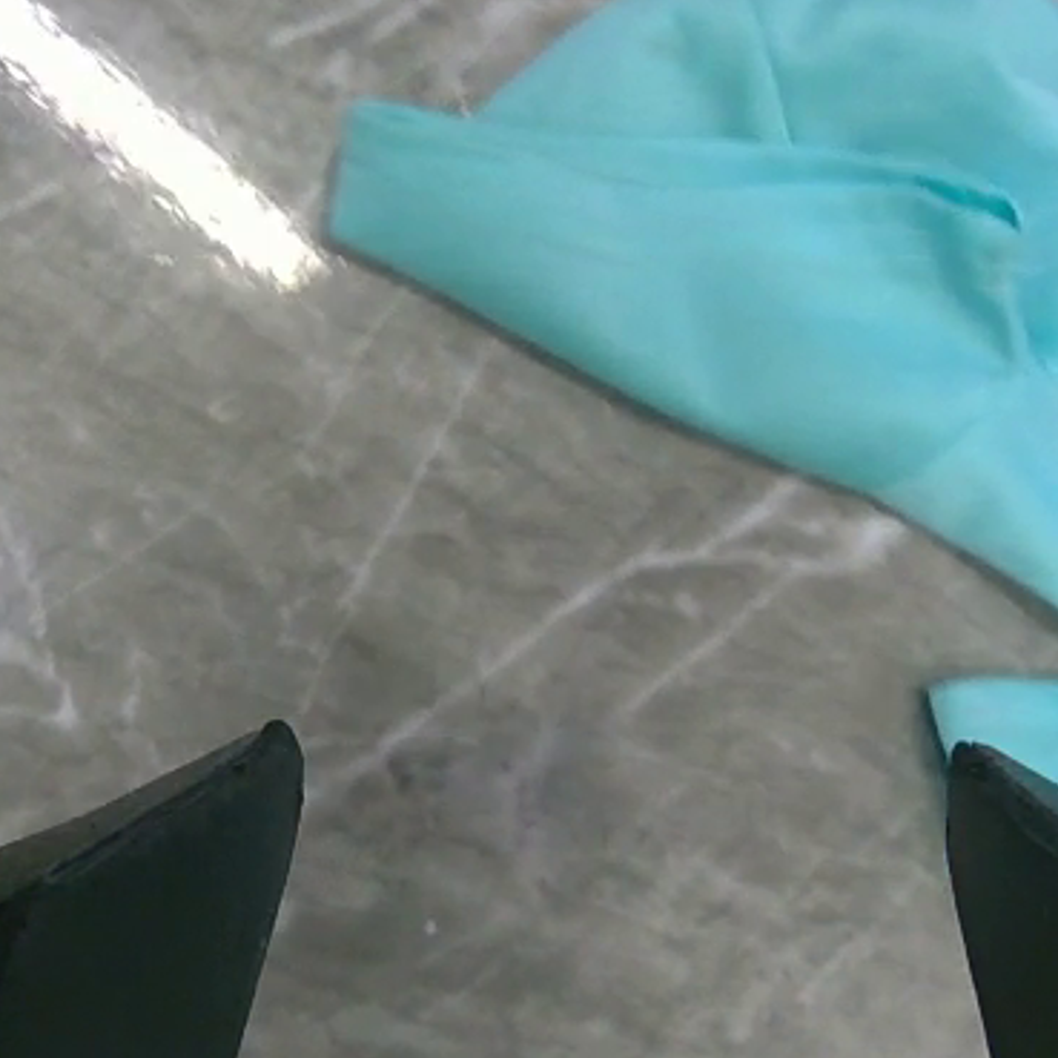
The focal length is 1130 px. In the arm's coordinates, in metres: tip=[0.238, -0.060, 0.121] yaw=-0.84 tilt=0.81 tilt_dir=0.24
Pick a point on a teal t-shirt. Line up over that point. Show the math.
Teal t-shirt: pixel (835, 205)
Spot straight below the gripper: (412, 621)
Error right in the image ≈ 0.093 m
Error up in the image ≈ 0.092 m
Image right, in the arm's axes = (cos(yaw), sin(yaw)) = (cos(-0.84), sin(-0.84)) = (0.667, -0.745)
Image up, in the arm's axes = (-sin(yaw), cos(yaw)) = (0.745, 0.667)
Move = error right × image right + error up × image up = 0.093 × (0.667, -0.745) + 0.092 × (0.745, 0.667) = (0.131, -0.008) m
Target = tip + move = (0.238, -0.060) + (0.131, -0.008) = (0.369, -0.068) m
Distance to move = √(0.131² + (-0.008)²) = 0.131 m
Lined up to begin with (within 0.02 m)? 0.131 ≥ 0.02, so no
